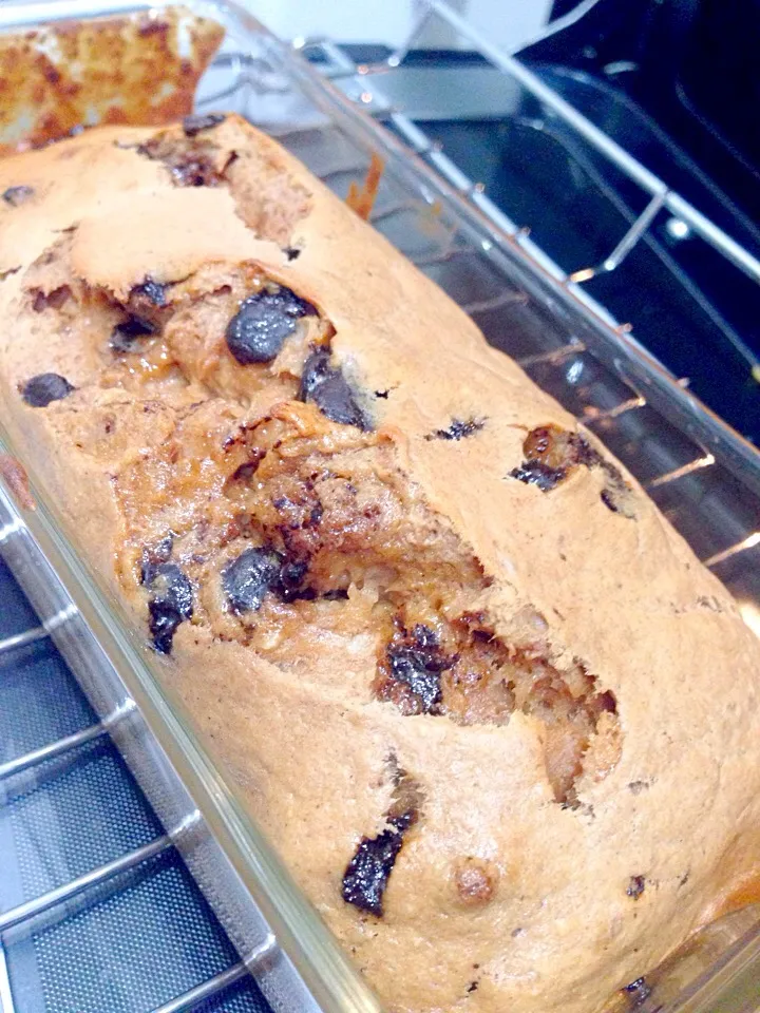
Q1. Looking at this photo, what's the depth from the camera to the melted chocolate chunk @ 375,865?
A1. 0.205m

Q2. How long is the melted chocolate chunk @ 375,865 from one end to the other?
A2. 0.017m

